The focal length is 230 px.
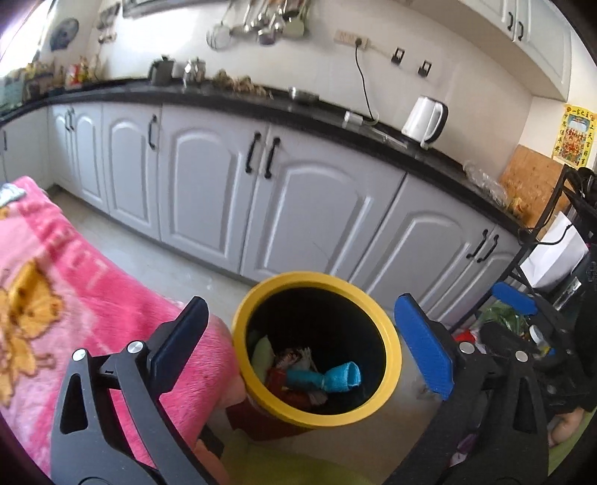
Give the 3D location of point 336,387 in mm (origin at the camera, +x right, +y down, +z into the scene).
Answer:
(72, 284, 364)

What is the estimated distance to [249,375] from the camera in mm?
242

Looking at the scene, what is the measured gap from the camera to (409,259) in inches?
27.61

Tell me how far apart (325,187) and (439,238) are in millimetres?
401

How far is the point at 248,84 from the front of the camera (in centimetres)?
84.5

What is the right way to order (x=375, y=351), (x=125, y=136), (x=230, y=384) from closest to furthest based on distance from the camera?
(x=230, y=384) → (x=375, y=351) → (x=125, y=136)

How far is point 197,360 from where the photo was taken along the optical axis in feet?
0.633

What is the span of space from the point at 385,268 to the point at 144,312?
71.2 cm

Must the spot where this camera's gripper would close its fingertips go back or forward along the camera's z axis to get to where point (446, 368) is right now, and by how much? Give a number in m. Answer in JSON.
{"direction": "back", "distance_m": 0.072}

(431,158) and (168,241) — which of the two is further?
(168,241)

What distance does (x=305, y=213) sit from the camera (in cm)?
69.0

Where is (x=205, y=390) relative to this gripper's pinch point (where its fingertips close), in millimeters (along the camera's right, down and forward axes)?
(-89, 112, 41)

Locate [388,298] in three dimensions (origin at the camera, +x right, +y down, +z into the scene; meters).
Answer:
(0.343, 0.234, 0.812)

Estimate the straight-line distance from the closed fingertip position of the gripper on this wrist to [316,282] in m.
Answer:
0.287

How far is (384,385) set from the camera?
0.271 meters

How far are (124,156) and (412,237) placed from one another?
1119mm

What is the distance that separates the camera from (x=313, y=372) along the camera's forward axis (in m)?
0.405

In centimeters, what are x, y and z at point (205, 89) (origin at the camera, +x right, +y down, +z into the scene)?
(-36.3, -58.0, 71.0)

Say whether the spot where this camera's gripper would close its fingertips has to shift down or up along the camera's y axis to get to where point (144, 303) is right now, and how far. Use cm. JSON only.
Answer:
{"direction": "down", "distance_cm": 4.2}

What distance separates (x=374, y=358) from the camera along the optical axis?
1.155ft

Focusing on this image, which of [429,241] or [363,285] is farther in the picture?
[363,285]

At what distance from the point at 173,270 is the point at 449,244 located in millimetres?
1107

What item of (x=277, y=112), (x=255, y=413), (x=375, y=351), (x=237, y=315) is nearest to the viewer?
(x=237, y=315)

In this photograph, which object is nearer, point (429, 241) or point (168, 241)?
point (429, 241)

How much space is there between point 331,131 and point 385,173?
184 millimetres

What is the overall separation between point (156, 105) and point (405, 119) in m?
1.066

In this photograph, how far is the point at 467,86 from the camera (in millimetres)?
732
